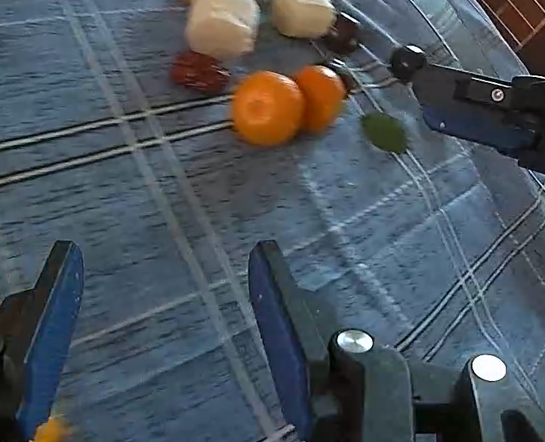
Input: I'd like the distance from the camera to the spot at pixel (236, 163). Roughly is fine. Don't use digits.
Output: twenty-three centimetres
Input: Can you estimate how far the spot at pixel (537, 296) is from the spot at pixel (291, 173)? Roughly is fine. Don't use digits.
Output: twenty-three centimetres
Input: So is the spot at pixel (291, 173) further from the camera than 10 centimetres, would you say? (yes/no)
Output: yes
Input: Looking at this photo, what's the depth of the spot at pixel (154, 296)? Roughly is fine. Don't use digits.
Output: eighteen centimetres
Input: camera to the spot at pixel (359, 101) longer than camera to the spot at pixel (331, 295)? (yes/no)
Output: yes
